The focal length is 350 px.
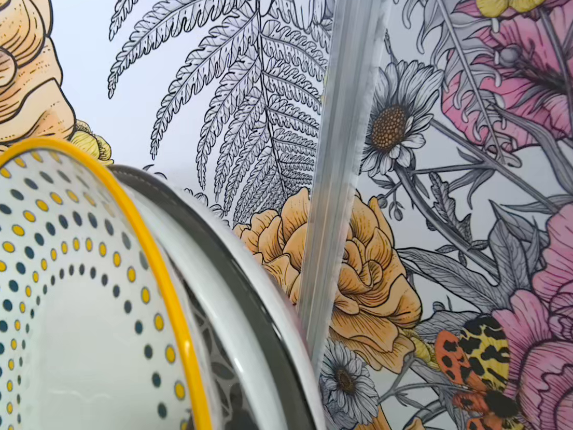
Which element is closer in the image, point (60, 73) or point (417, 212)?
point (60, 73)

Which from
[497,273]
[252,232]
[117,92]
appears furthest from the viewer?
[252,232]

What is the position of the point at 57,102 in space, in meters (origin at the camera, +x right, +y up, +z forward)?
(-0.196, 0.091, 0.270)

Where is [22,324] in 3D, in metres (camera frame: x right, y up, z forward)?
(-0.142, -0.055, 0.161)

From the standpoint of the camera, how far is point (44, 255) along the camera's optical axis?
0.492 ft

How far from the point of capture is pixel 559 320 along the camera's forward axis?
0.32m

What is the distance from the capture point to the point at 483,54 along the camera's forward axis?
32.9 cm

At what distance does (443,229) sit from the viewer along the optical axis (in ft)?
1.26

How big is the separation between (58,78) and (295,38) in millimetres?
239

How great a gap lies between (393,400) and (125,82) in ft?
1.58

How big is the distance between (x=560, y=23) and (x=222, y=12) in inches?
10.03

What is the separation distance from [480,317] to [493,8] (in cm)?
25.2

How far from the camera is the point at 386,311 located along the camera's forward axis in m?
0.47

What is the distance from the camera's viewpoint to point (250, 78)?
37.1 cm

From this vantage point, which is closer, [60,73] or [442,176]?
[60,73]

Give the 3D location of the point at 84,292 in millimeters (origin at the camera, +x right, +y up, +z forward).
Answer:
(-90, -32, 139)

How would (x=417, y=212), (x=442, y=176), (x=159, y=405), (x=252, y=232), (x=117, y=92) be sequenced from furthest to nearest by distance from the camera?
1. (x=252, y=232)
2. (x=417, y=212)
3. (x=442, y=176)
4. (x=117, y=92)
5. (x=159, y=405)

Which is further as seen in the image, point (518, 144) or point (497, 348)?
point (497, 348)

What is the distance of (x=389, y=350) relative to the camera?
0.48 meters

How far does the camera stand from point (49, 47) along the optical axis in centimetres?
25.4

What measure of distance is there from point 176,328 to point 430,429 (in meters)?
0.47

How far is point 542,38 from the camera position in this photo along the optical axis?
298 mm

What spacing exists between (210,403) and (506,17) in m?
0.35
